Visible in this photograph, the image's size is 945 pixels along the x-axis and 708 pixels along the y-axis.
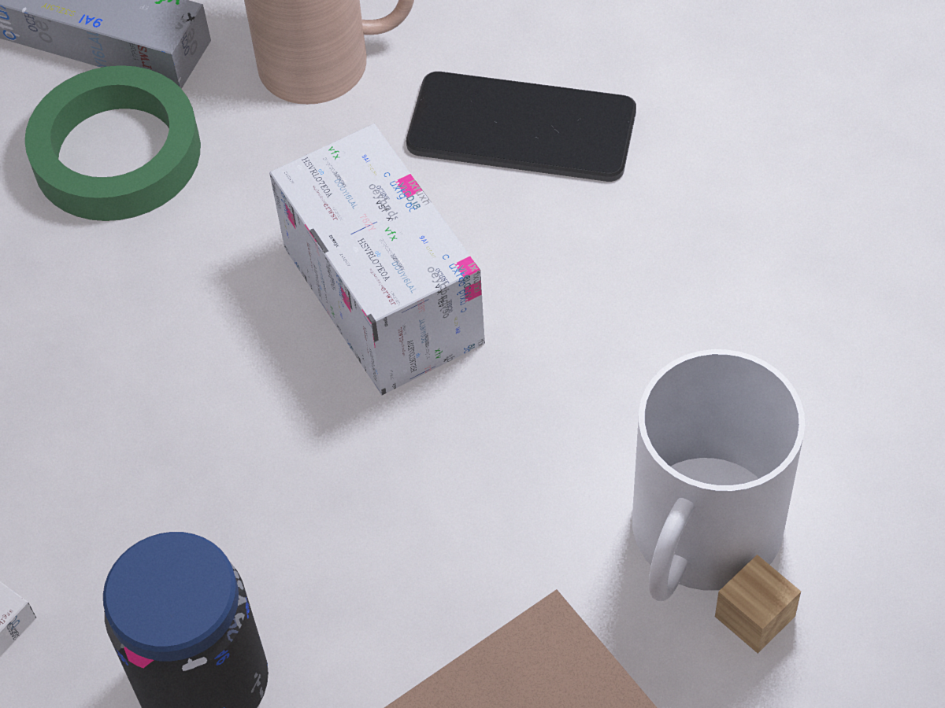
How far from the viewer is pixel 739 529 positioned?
1020 millimetres

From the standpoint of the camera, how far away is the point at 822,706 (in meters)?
1.038

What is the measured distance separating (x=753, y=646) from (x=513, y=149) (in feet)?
1.201

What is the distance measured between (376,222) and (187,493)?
191 mm

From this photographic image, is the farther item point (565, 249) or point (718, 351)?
point (565, 249)

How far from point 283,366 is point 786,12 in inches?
16.69

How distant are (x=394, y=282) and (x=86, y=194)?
0.233 meters

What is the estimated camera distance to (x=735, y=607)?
1039mm

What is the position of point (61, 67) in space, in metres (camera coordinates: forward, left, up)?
(1.307, 0.275, 0.192)

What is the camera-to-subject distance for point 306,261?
3.849 ft

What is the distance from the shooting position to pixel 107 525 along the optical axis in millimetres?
1115

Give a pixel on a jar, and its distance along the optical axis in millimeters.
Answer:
[184,625], 953 millimeters

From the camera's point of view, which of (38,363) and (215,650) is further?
(38,363)

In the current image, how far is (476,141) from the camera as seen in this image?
1.247 meters

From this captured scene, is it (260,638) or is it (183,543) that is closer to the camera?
(183,543)

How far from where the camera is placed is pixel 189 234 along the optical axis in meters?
1.226

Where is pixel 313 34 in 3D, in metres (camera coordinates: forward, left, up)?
(1.226, 0.100, 0.201)

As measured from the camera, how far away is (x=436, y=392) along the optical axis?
1155mm
